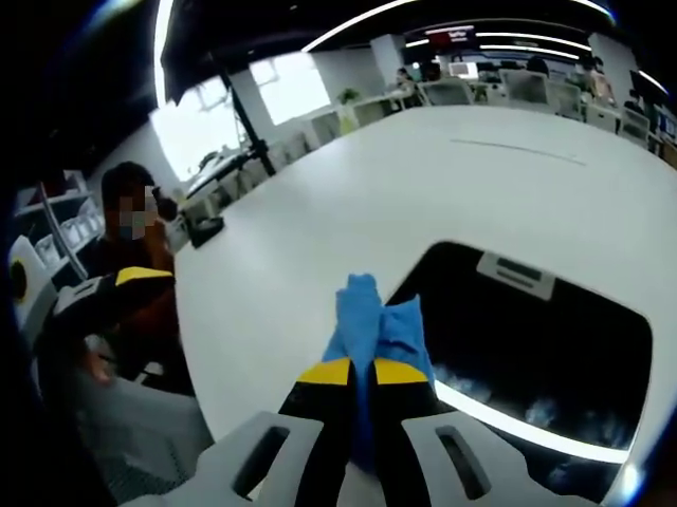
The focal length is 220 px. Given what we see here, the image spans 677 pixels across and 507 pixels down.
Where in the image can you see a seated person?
(131,264)

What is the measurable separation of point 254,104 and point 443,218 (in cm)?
484.5

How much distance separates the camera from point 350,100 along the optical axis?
3371 millimetres

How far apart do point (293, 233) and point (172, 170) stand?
4.365m

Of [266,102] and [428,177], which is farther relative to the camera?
[266,102]

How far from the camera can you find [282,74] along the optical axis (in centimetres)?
338.7

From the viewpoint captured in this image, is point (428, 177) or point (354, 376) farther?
point (428, 177)

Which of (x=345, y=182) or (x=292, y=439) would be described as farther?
(x=345, y=182)

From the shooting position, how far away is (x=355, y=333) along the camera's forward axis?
4.30 inches

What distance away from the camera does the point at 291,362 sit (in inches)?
6.05

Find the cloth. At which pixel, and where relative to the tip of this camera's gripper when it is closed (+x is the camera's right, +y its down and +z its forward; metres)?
[370, 326], offset (-0.001, -0.021, -0.017)

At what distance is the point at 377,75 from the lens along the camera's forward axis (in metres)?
4.369

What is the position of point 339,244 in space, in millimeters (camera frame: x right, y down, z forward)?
(-12, -16, 244)

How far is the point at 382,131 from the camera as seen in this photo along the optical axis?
2.042ft

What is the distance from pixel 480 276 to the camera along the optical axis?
0.147m

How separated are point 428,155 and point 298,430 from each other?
1.375 ft

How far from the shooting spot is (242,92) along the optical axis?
315.4cm

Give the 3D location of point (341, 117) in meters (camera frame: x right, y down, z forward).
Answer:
(-0.156, -2.439, 3.311)

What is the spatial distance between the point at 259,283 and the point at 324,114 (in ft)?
14.637
